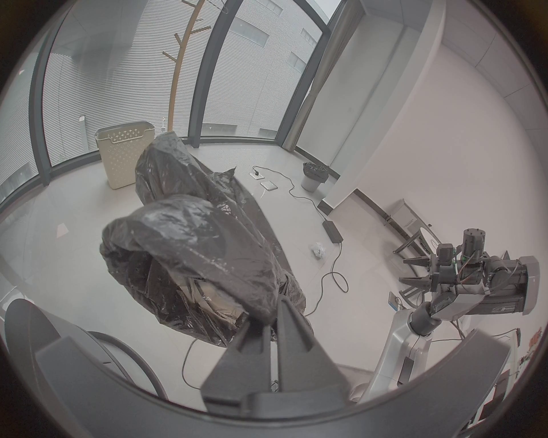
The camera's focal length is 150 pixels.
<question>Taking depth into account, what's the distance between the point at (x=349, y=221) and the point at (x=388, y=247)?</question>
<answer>Taking depth into account, the point at (x=349, y=221) and the point at (x=388, y=247) are 60 cm apart.</answer>
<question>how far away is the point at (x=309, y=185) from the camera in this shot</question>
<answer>The camera depth at the point at (x=309, y=185) is 148 cm.</answer>
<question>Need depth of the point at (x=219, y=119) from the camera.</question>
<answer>Seen from the camera, the point at (x=219, y=119) lies at a depth of 143 cm.</answer>
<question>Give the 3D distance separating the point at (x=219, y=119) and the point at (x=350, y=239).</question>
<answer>The distance of the point at (x=219, y=119) from the point at (x=350, y=239) is about 184 cm.</answer>
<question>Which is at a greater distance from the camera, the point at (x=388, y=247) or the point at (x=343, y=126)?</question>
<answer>Of the point at (x=388, y=247) and the point at (x=343, y=126), the one farther from the camera is the point at (x=343, y=126).</answer>
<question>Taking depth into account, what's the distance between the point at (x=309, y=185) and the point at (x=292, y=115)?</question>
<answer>In the real scene, the point at (x=309, y=185) and the point at (x=292, y=115) are separated by 136 cm, point to point.</answer>
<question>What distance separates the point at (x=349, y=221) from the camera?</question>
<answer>From where the picture was taken, the point at (x=349, y=221) is about 143 cm away.</answer>
